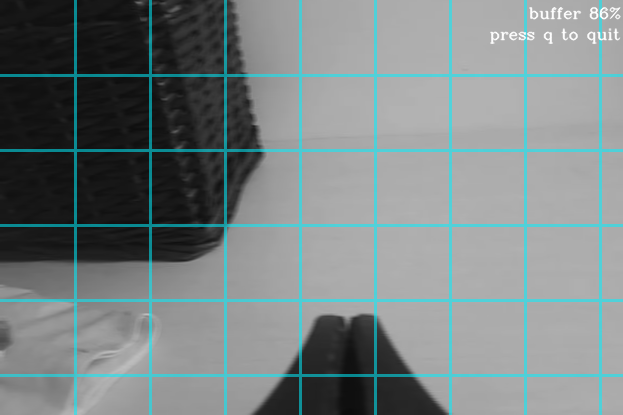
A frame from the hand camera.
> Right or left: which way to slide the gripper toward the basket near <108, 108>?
left
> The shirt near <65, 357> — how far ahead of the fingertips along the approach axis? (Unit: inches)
8.1in
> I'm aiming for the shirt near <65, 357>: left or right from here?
left
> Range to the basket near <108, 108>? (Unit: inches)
16.4in
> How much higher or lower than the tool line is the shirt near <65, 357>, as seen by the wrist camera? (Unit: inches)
down by 5.9in
